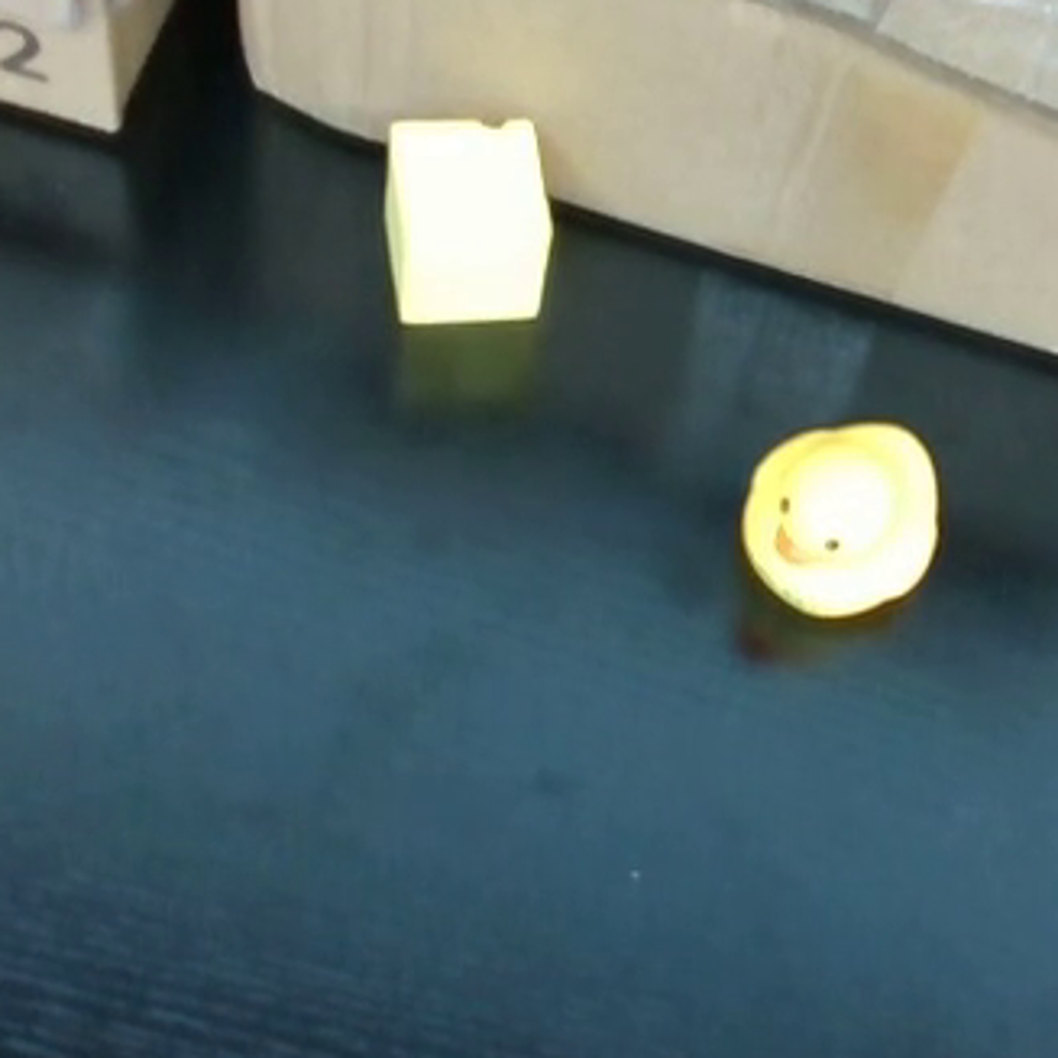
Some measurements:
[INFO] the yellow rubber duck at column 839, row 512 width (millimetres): 46
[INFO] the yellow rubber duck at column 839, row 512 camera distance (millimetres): 458
